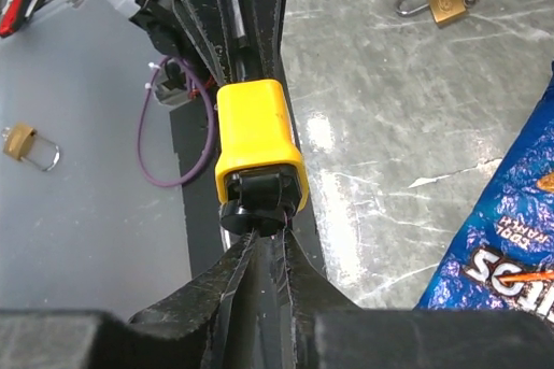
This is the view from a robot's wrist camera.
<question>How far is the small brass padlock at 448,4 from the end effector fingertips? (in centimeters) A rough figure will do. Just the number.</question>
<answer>41</answer>
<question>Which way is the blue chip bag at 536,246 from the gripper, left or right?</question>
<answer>right</answer>
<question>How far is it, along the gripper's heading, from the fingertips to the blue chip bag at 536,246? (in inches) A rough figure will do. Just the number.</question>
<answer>4</answer>
